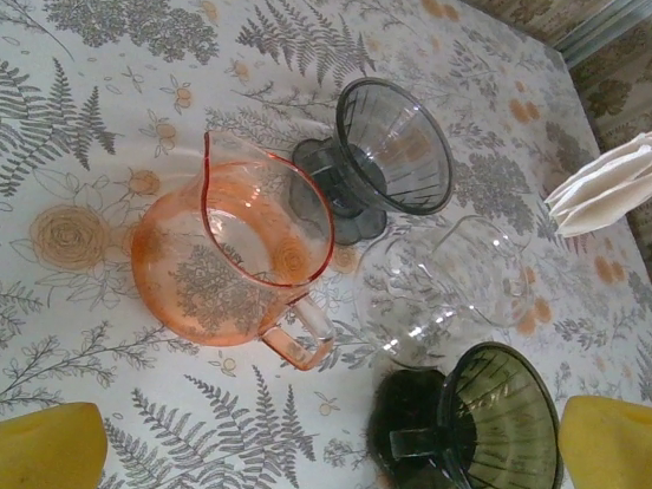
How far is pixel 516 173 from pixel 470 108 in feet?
0.318

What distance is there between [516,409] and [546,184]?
373mm

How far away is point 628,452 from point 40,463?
0.096 m

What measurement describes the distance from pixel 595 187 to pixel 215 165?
487mm

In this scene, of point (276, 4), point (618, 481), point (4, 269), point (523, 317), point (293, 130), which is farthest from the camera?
point (523, 317)

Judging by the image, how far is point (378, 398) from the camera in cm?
33.2

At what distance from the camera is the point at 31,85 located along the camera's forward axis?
0.273 meters

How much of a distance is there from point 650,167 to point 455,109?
231 millimetres

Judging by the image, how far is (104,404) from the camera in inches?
9.27

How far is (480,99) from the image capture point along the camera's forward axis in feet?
1.892

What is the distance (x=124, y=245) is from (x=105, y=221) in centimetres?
1.8

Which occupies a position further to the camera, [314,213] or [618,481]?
[314,213]

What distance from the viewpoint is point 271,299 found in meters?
0.234

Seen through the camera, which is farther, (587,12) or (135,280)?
(587,12)

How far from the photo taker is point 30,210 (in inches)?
9.80

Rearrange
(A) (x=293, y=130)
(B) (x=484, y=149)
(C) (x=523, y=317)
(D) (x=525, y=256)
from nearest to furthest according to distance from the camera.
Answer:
(A) (x=293, y=130)
(C) (x=523, y=317)
(D) (x=525, y=256)
(B) (x=484, y=149)

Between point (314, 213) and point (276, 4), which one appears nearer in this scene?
point (314, 213)

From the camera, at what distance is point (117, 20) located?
323 millimetres

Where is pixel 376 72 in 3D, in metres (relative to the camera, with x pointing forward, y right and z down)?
(0.473, 0.051, -0.176)

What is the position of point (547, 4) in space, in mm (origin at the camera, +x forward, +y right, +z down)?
(743, 356, -387)

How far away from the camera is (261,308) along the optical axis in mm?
250

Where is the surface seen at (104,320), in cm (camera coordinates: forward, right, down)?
(25.0, -12.2, 4.2)

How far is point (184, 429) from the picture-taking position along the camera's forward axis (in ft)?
0.829
